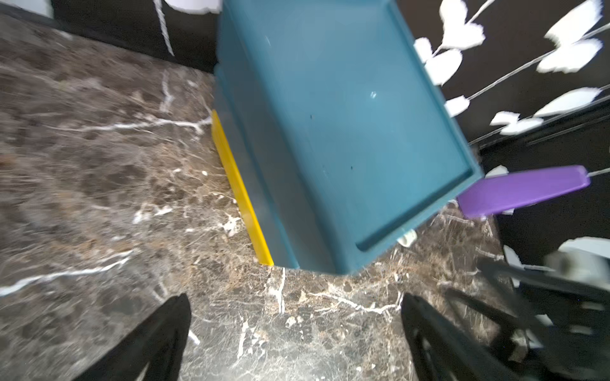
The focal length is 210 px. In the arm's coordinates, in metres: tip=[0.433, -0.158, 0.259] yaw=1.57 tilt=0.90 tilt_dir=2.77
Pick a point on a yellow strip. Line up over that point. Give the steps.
Yellow strip: at (219, 143)
Spot straight below the gripper: (228, 280)
Error right in the image ≈ -0.036 m
Error up in the image ≈ 0.168 m
Image right, in the arm's axes = (cos(yaw), sin(yaw)) = (cos(1.57), sin(1.57)) = (0.001, 1.000)
Image up, in the arm's axes = (-sin(yaw), cos(yaw)) = (-1.000, 0.001)
Move = error right * image right + error up * image up = -0.036 * (0.001, 1.000) + 0.168 * (-1.000, 0.001) = (-0.168, -0.036) m
New position = tip + move = (0.433, -0.158) + (-0.168, -0.036) = (0.265, -0.194) m
Length of the move = sqrt((-0.168)^2 + (-0.036)^2) = 0.172 m
Already lined up (within 0.02 m)? 0.172 >= 0.02, so no
